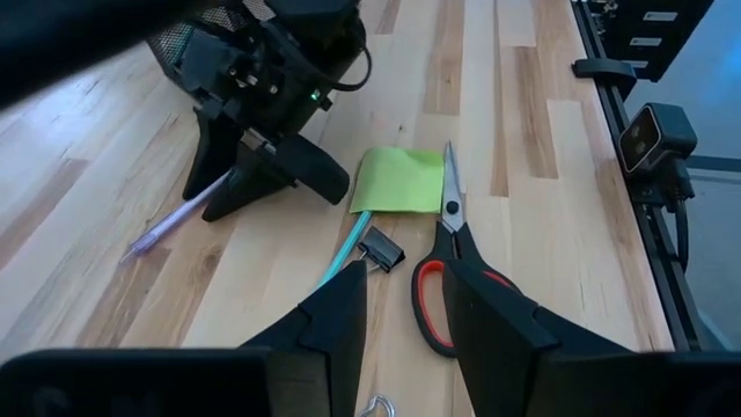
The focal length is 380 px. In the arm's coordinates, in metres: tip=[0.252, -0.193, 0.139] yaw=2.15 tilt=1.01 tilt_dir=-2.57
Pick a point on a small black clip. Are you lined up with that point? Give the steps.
Small black clip: at (384, 253)
Going straight down, the gripper lands at: (390, 396)
Error right in the image ≈ -0.001 m
Error up in the image ≈ 0.097 m
Image right, in the arm's axes = (cos(yaw), sin(yaw)) = (cos(2.15), sin(2.15)) = (-0.547, 0.837)
Image up, in the arm's axes = (-sin(yaw), cos(yaw)) = (-0.837, -0.547)
Move = error right × image right + error up × image up = -0.001 × (-0.547, 0.837) + 0.097 × (-0.837, -0.547) = (-0.081, -0.054) m
Goal = tip + move = (0.252, -0.193) + (-0.081, -0.054) = (0.171, -0.247) m
Length of the move = √((-0.081)² + (-0.054)²) = 0.097 m
Lined up (within 0.02 m)? 0.097 ≥ 0.02, so no
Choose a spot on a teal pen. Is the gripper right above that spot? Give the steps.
Teal pen: at (364, 219)
Going straight down, the gripper lands at: (390, 396)
Error right in the image ≈ -0.017 m
Error up in the image ≈ 0.131 m
Image right, in the arm's axes = (cos(yaw), sin(yaw)) = (cos(2.15), sin(2.15)) = (-0.547, 0.837)
Image up, in the arm's axes = (-sin(yaw), cos(yaw)) = (-0.837, -0.547)
Move = error right × image right + error up × image up = -0.017 × (-0.547, 0.837) + 0.131 × (-0.837, -0.547) = (-0.100, -0.086) m
Goal = tip + move = (0.252, -0.193) + (-0.100, -0.086) = (0.152, -0.279) m
Length of the move = √((-0.100)² + (-0.086)²) = 0.132 m
Lined up (within 0.02 m)? 0.132 ≥ 0.02, so no
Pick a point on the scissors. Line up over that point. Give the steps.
Scissors: at (454, 247)
Going straight down, the gripper lands at: (390, 396)
Error right in the image ≈ 0.052 m
Error up in the image ≈ 0.103 m
Image right, in the arm's axes = (cos(yaw), sin(yaw)) = (cos(2.15), sin(2.15)) = (-0.547, 0.837)
Image up, in the arm's axes = (-sin(yaw), cos(yaw)) = (-0.837, -0.547)
Move = error right × image right + error up × image up = 0.052 × (-0.547, 0.837) + 0.103 × (-0.837, -0.547) = (-0.115, -0.013) m
Goal = tip + move = (0.252, -0.193) + (-0.115, -0.013) = (0.137, -0.206) m
Length of the move = √((-0.115)² + (-0.013)²) = 0.116 m
Lined up to begin with (within 0.02 m)? 0.116 ≥ 0.02, so no
